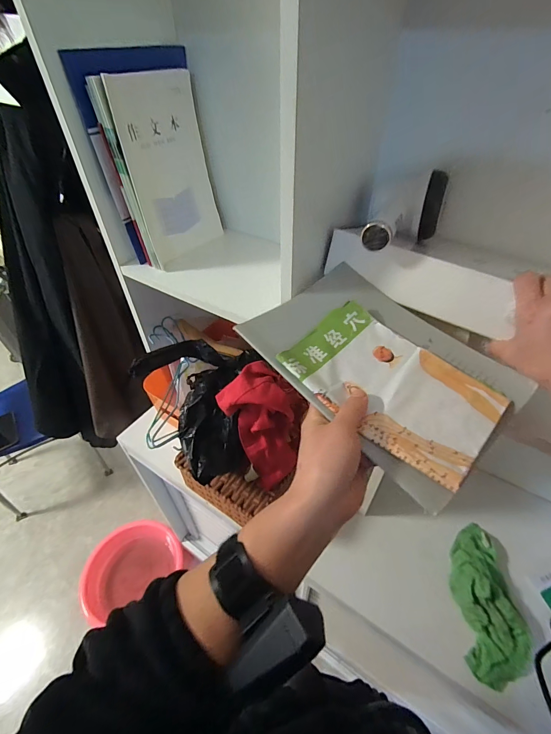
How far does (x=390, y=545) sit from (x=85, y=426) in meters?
0.824

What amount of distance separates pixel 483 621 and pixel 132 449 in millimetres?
755

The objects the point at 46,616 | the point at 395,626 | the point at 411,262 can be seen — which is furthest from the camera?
the point at 46,616

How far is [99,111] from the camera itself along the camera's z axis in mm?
449

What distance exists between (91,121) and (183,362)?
1.388 feet

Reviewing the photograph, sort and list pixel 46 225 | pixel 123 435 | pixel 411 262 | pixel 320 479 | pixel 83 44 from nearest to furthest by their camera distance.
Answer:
pixel 320 479
pixel 411 262
pixel 83 44
pixel 46 225
pixel 123 435

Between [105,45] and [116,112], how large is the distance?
0.301ft

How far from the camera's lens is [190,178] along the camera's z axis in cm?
60.5

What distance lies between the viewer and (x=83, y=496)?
1493mm

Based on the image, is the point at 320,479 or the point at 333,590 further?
the point at 333,590

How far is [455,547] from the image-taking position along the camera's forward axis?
0.616 m

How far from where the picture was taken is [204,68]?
0.565m

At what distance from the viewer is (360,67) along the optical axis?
423mm

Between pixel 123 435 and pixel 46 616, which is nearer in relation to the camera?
pixel 123 435

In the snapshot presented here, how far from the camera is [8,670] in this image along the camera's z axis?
109.7cm

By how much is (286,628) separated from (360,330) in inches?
11.04

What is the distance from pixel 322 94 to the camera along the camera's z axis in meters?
0.448

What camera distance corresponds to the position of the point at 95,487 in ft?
5.033

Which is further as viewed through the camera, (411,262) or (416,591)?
(416,591)

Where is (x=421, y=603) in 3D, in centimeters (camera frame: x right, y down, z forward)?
(24.7, 39.9, 56.3)

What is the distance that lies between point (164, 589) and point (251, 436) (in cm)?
29.0

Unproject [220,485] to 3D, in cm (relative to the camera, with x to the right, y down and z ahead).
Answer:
(-9.6, 20.9, 58.9)

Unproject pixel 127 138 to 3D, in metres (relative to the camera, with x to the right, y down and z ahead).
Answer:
(-0.217, -0.336, 0.491)
